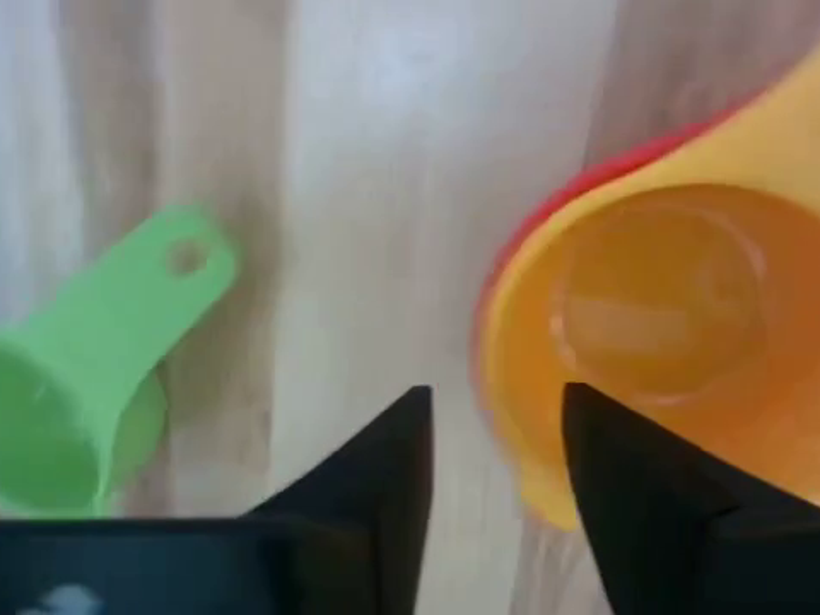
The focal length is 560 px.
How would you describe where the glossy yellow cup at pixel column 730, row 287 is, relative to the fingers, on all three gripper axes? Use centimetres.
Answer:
Right: 6.4 centimeters / up: 1.3 centimeters / forward: 4.1 centimeters.
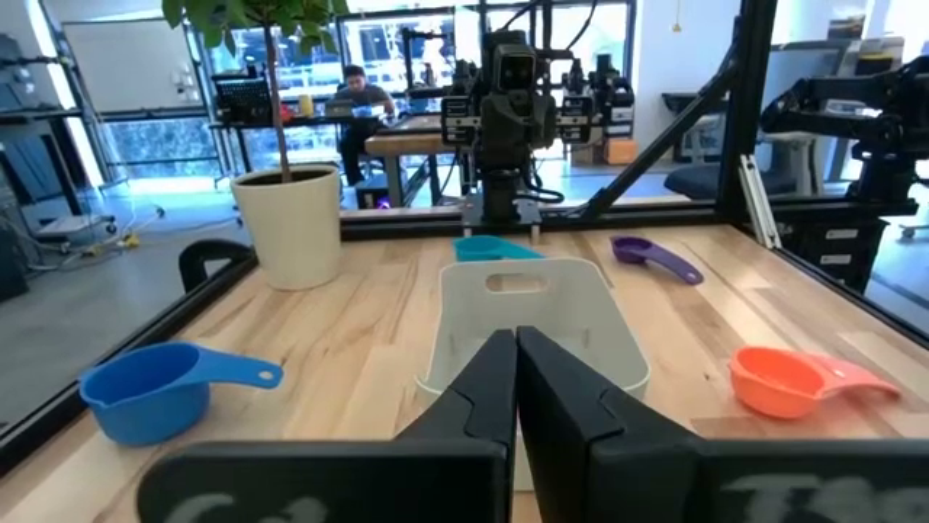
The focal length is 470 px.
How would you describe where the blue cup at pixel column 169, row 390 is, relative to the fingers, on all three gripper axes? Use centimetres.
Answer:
Left: 23.3 centimeters / down: 14.8 centimeters / forward: 19.5 centimeters.
